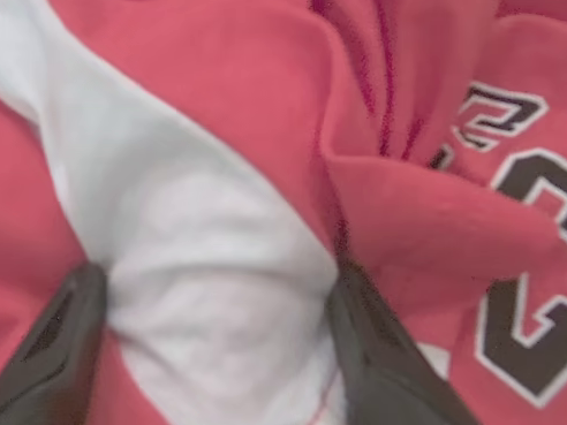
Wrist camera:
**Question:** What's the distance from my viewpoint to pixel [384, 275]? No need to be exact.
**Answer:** 10cm

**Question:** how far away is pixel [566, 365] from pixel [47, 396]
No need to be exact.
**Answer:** 8cm

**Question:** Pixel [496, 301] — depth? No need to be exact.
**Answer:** 9cm

